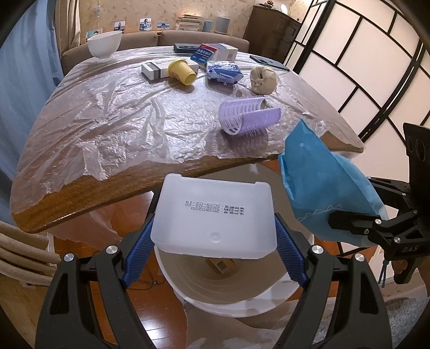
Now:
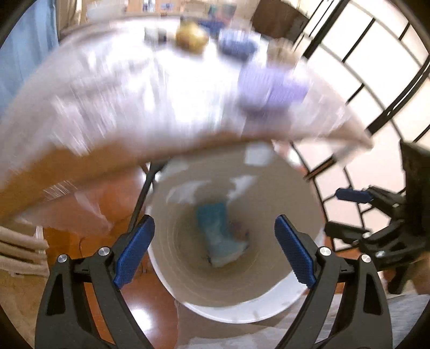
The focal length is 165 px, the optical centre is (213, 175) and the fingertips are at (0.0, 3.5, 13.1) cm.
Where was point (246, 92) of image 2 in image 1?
[225, 122]
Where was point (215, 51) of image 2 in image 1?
[203, 83]
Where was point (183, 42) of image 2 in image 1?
[175, 77]
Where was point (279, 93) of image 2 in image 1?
[252, 119]
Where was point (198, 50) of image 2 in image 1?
[188, 83]
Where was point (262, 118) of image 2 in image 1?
[240, 142]
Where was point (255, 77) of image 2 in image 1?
[231, 111]
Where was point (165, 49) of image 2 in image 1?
[160, 85]
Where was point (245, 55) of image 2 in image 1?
[231, 84]
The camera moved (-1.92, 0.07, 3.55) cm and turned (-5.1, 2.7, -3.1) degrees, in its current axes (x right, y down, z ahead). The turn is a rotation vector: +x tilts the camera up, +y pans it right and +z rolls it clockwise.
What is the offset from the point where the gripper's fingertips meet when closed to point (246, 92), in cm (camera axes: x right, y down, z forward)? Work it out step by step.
In image 1: (225, 122)
Lens distortion: too large to triangulate
Depth by eye ≈ 12.3 cm
Right of the camera ≈ 2.8 cm
Down from the camera ≈ -6.9 cm
Offset = (right, down, depth) - fingertips = (2.8, -6.9, 12.3) - (0.0, 3.5, 13.1) = (2.8, -10.4, -0.8) cm
Between the fingers? no
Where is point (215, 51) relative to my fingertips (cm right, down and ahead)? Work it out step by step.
In image 1: (203, 83)
Lens distortion: large, but it has little effect on this depth
With the camera's turn undone = (203, 83) rotated by (5.1, -2.7, 3.1) degrees = (200, 62)
Parallax in x = 200 - 215 = -15 px
Pixels from centre = 200 - 213 = -13 px
Depth = (focal length × move right - pixels from centre × move ahead) / parallax = (165 × (-1.92) - (-13) × 3.55) / (-15) = (-316.8 - (-46.15)) / (-15) = -270.65 / (-15) = 18.0 cm
Right of the camera ≈ 0.2 cm
Down from the camera ≈ -17.0 cm
Offset = (right, down, depth) - fingertips = (0.2, -17.0, 18.0) - (0.0, 3.5, 13.1) = (0.2, -20.5, 4.9) cm
Between the fingers? no
